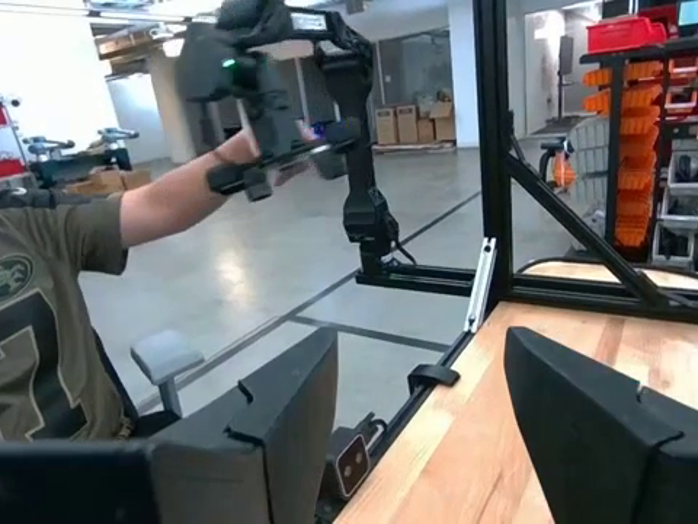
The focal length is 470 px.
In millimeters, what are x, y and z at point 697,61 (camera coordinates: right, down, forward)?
(1629, -936, 2107)

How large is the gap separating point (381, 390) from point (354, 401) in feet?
0.445

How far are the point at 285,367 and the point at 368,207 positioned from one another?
2.453 feet

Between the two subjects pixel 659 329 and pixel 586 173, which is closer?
pixel 659 329

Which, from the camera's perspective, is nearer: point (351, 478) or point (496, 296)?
point (351, 478)

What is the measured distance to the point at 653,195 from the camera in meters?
2.424

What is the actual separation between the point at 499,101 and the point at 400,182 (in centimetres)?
460.8

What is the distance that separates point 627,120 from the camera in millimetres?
2394

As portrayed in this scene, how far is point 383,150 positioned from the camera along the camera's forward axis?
633.5 cm

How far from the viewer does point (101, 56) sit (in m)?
5.426

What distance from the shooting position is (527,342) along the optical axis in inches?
3.63

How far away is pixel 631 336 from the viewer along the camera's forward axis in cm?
60.0

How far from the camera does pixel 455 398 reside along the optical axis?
1.769ft

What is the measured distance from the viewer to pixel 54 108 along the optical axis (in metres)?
5.066

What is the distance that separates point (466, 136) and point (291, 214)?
2.422 meters

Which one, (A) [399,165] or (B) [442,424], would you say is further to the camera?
(A) [399,165]

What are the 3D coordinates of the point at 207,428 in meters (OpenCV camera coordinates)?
(-0.018, 0.022, 0.062)

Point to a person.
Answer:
(39,293)
